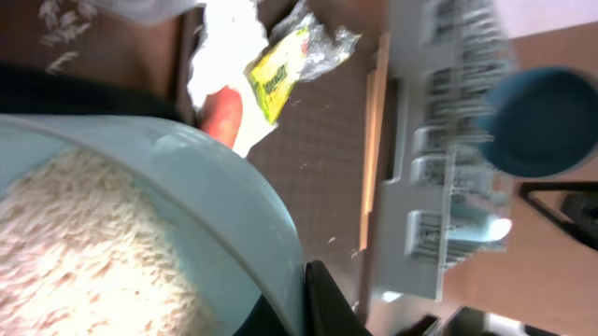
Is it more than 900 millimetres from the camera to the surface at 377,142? No
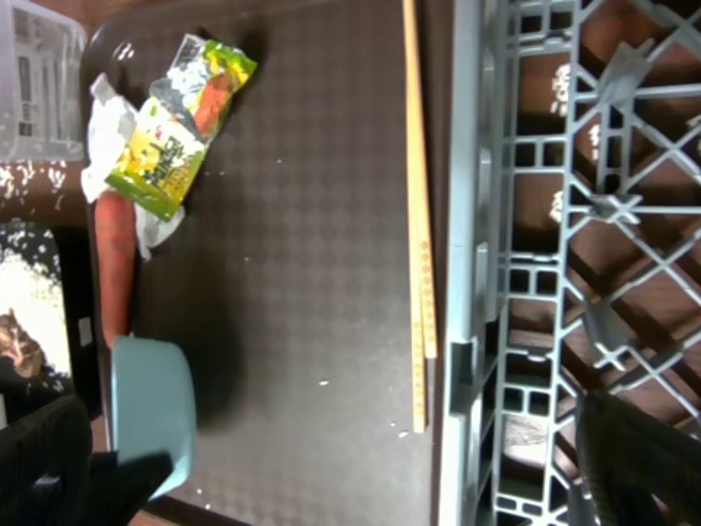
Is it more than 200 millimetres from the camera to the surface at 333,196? Yes
